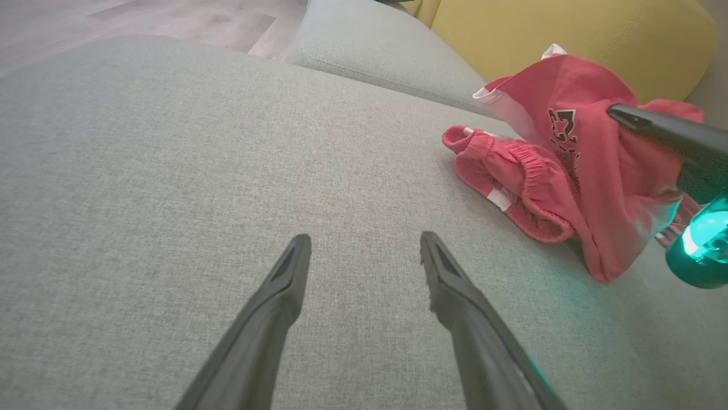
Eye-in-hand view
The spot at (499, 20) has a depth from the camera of 34 in.
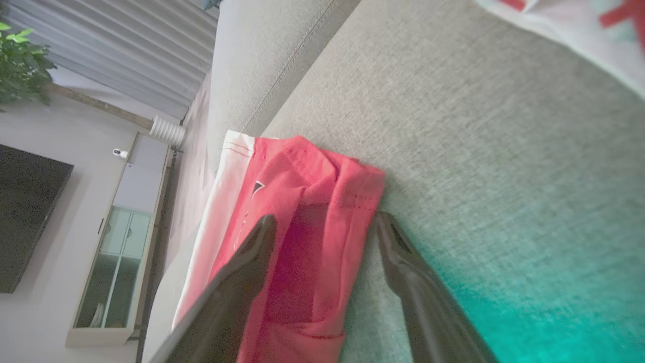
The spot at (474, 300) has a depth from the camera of 3 in.
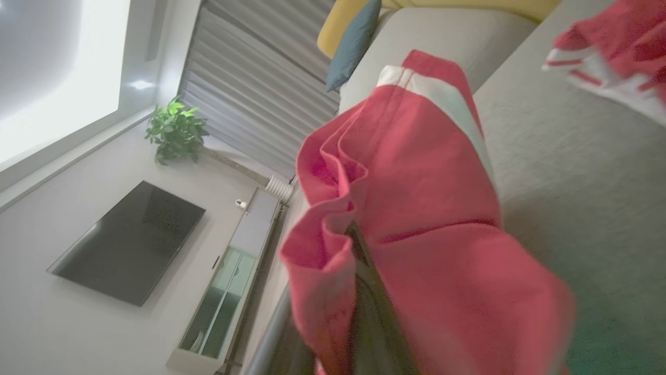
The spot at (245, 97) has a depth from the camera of 144 in.
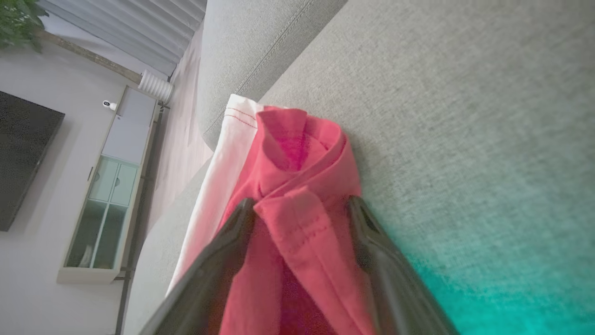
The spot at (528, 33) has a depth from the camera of 3 in.
